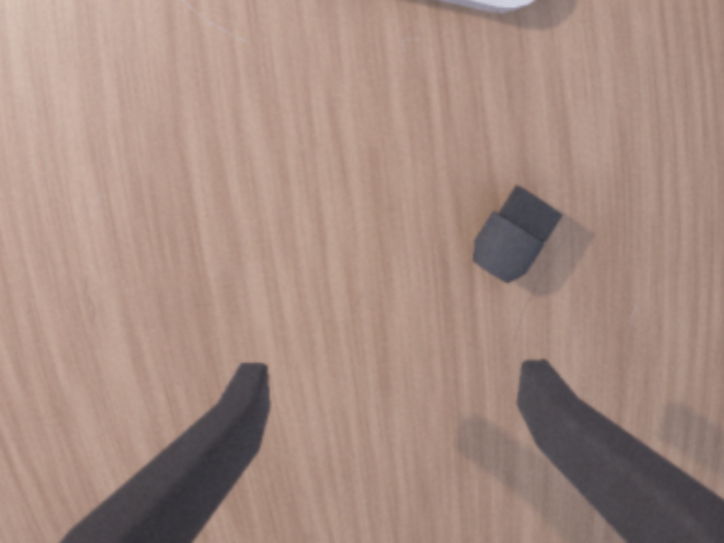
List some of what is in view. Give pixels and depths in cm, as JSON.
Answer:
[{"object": "plug", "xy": [514, 235], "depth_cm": 19.0}]

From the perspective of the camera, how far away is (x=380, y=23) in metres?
0.187

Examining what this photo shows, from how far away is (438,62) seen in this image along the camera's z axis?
0.627 feet

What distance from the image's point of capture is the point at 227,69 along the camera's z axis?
7.42 inches

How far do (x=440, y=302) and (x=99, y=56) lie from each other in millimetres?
149

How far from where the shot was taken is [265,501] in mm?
234

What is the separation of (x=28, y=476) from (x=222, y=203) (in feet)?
0.510

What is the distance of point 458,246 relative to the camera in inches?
8.21

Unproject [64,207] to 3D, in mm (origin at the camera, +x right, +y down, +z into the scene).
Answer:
(-108, -23, 198)

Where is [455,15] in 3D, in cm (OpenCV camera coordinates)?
(3.2, -8.6, 18.7)

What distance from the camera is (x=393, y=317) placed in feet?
0.703

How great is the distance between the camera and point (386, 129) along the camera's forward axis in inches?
7.74

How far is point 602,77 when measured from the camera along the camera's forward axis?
195mm
